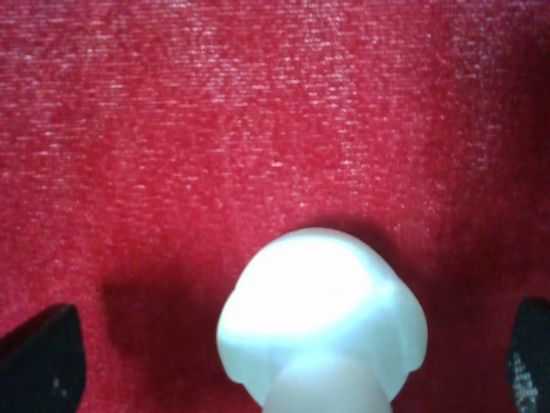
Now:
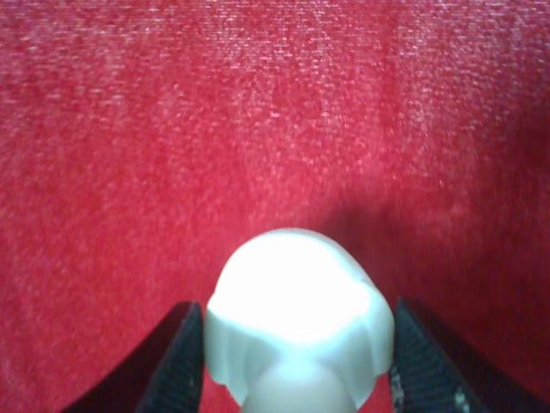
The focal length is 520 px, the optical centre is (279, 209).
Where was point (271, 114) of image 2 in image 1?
[272, 162]
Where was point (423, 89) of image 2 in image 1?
[488, 124]
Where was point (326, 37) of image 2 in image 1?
[348, 55]
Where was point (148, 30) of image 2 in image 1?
[91, 52]
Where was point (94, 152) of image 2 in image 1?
[32, 218]
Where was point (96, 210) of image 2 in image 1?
[41, 291]
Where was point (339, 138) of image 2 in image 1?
[367, 193]
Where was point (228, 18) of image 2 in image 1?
[204, 31]
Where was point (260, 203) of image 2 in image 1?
hidden
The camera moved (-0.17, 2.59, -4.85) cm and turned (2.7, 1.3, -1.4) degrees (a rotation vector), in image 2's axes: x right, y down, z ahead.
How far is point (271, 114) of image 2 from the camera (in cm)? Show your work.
Same point in image 1: (272, 162)
Lens distortion: small
Corrected for the turn = (272, 162) rotated by (-2.7, -1.3, 1.4) degrees = (261, 186)
Disparity in y = 186 - 114 = 72 px
Pixels from centre = 186 - 209 = -23 px
Depth = (focal length * move down - pixels from centre * move ahead) / disparity = (520 * 2.59 - (-23) * (-4.85)) / 72 = (1346.8 - 111.55) / 72 = 1235.25 / 72 = 17.2 cm
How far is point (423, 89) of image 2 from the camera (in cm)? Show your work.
Same point in image 1: (488, 124)
Lens distortion: small
Corrected for the turn = (488, 124) rotated by (-2.7, -1.3, 1.4) degrees = (475, 155)
Disparity in y = 155 - 89 = 66 px
Pixels from centre = 155 - 209 = -54 px
Depth = (focal length * move down - pixels from centre * move ahead) / disparity = (520 * 2.59 - (-54) * (-4.85)) / 66 = (1346.8 - 261.9) / 66 = 1084.9 / 66 = 16.4 cm
